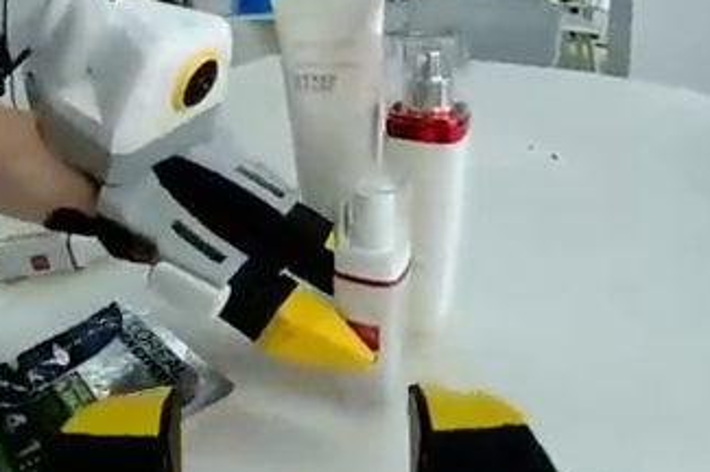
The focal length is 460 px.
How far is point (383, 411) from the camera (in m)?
0.203
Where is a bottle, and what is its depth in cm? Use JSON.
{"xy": [427, 121], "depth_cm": 20.1}
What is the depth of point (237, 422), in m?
0.205
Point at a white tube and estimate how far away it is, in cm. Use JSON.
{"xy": [330, 29], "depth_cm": 21.7}
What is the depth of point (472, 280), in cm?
29.0
